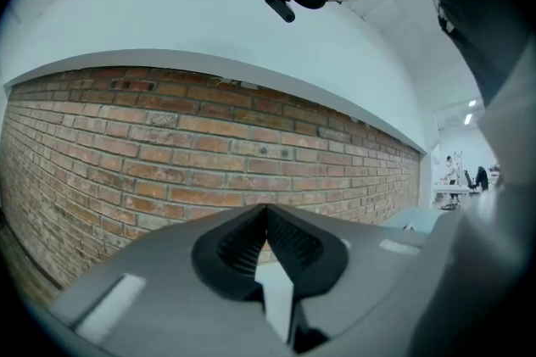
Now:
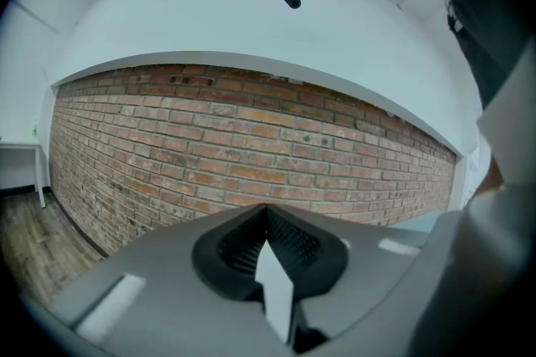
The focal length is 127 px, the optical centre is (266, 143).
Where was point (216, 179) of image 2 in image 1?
[157, 205]
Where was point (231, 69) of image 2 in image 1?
[176, 72]
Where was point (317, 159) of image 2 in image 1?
[277, 174]
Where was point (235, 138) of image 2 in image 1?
[175, 154]
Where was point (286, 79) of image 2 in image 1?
[238, 83]
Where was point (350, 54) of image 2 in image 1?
[310, 56]
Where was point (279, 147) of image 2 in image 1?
[230, 162]
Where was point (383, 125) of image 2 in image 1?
[348, 131]
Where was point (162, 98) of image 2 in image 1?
[100, 106]
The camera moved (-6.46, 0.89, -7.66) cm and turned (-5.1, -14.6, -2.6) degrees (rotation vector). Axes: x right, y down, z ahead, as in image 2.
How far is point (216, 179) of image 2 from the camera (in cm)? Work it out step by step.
In image 1: (157, 205)
Lens distortion: too large to triangulate
Estimated depth ≈ 47.8 cm
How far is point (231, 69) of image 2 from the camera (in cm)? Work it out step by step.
In image 1: (176, 72)
Lens distortion: too large to triangulate
Estimated depth ≈ 49.9 cm
